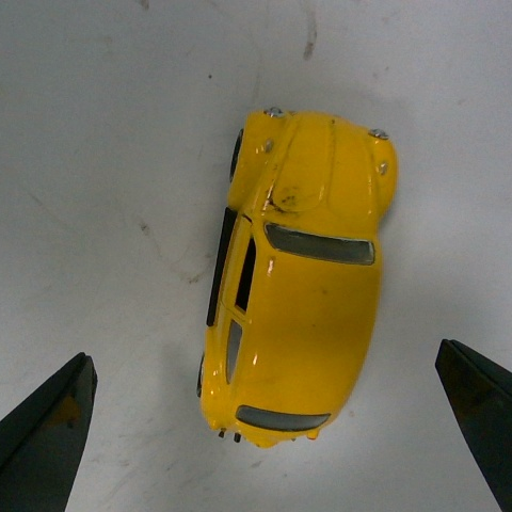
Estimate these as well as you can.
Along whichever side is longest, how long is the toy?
Roughly 0.088 m.
